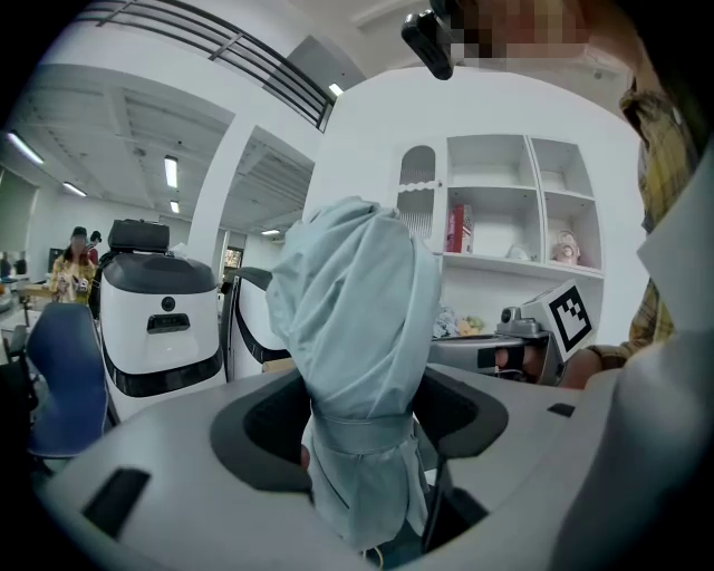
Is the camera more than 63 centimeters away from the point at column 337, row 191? Yes
